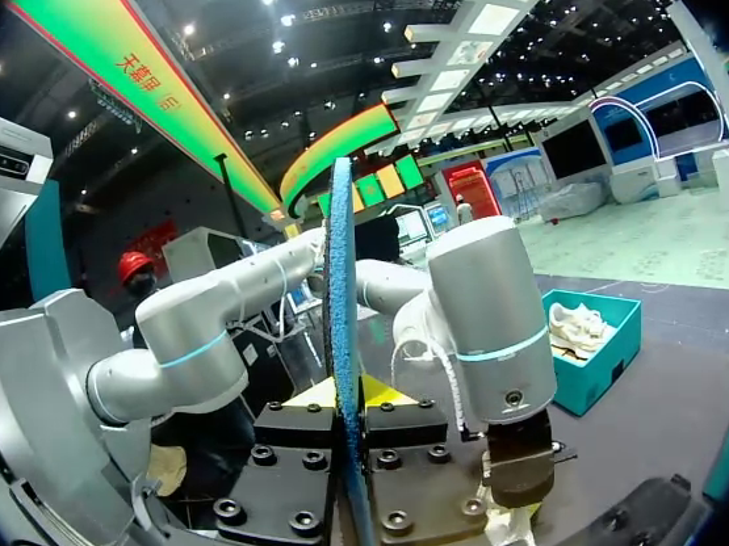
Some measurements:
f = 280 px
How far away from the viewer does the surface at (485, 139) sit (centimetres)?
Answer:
837.8
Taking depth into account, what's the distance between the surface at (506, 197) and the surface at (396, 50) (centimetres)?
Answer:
504.7
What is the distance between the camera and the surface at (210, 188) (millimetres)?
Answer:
6822
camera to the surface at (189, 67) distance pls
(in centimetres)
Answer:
354.2
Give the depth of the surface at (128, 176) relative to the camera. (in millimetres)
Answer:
5057
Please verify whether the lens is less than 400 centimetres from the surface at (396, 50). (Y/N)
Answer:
N
